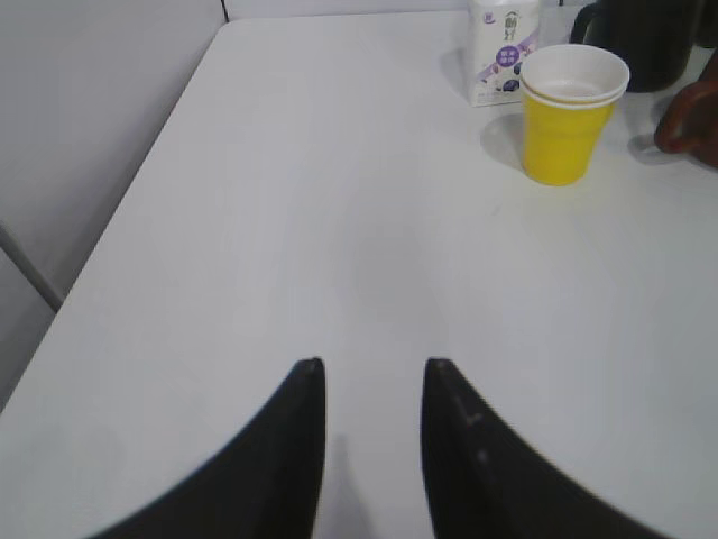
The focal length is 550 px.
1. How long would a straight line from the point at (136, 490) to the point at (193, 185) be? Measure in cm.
About 24.8 centimetres
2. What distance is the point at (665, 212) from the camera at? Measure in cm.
About 39.3 centimetres
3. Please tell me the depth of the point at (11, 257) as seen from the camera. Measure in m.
About 0.393 metres
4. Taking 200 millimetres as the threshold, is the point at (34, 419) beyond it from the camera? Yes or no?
Yes
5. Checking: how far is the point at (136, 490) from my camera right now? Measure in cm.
About 29.1 centimetres
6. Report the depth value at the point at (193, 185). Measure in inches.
About 18.2 inches
